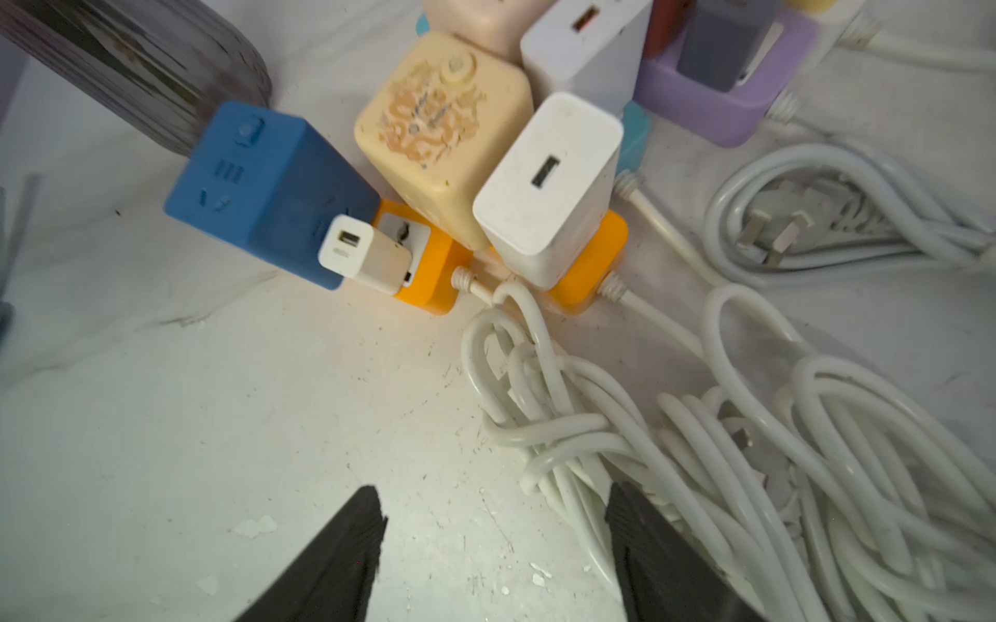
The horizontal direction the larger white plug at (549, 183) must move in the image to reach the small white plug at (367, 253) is left.
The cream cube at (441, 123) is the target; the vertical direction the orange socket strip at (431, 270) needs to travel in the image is up.
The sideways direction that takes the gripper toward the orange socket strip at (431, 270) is left.
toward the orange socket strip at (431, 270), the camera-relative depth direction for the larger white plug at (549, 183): farther
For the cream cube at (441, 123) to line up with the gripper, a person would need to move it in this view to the right.
